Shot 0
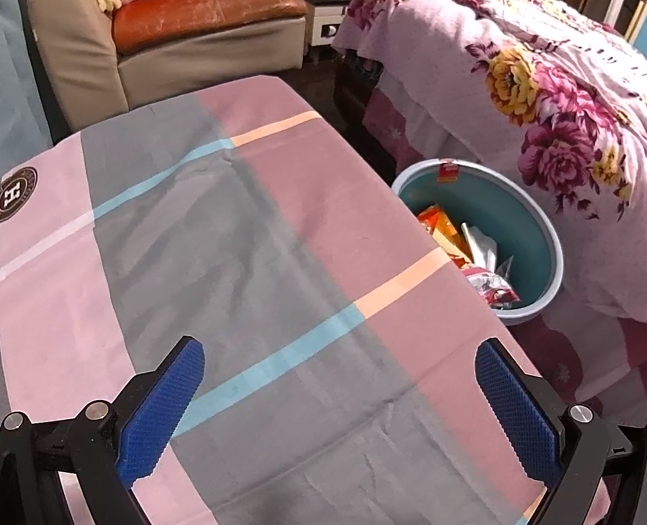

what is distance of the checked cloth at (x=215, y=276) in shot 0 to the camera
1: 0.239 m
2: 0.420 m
1: 0.239 m

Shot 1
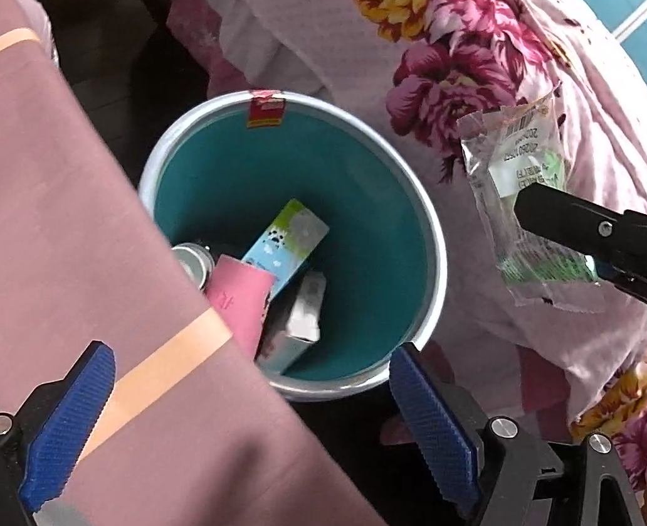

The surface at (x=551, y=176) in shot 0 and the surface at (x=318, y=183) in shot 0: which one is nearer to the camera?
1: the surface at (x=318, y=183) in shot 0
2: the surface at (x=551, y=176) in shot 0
1: the surface at (x=318, y=183) in shot 0

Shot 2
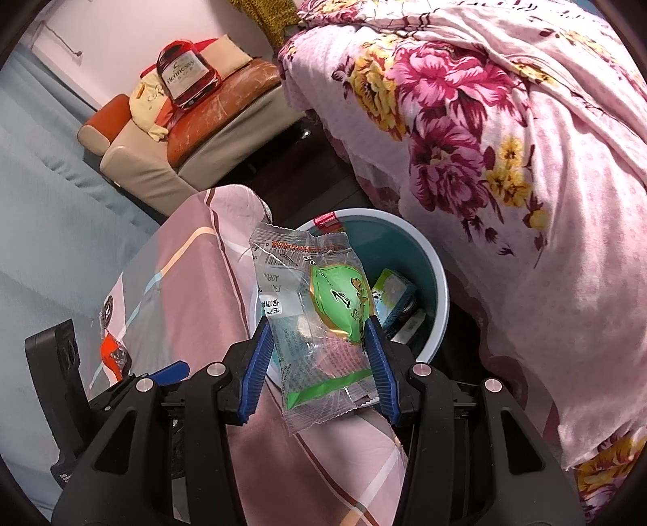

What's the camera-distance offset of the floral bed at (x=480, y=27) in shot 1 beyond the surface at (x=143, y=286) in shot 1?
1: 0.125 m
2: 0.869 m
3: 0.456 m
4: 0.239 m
1: 0.125 m

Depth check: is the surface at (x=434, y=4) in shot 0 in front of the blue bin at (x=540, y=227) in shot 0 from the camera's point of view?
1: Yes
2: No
2: No

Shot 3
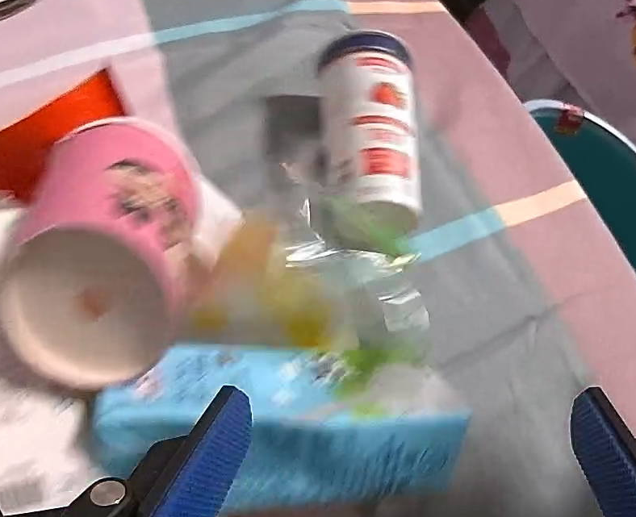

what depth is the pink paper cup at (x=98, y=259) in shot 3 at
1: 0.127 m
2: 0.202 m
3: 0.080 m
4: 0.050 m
1: 0.127 m

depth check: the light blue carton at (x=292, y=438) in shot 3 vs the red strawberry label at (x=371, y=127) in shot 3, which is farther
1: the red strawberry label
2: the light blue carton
1: the red strawberry label

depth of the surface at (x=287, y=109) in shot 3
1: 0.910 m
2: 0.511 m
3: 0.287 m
3: 0.287 m

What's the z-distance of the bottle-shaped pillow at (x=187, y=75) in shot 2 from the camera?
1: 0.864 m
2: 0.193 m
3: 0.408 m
1: 0.864 m

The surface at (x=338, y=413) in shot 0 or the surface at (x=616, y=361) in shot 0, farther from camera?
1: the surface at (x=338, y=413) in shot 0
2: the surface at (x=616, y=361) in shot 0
2: the surface at (x=616, y=361) in shot 0

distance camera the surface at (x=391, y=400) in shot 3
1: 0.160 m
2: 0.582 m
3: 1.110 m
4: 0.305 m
1: 0.160 m

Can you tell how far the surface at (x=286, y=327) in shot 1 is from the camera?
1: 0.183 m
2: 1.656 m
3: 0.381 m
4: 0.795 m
3: 0.381 m

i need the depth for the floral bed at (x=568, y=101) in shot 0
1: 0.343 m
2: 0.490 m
1: 0.343 m

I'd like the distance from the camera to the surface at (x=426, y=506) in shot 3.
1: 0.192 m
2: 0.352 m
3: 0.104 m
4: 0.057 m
1: 0.192 m

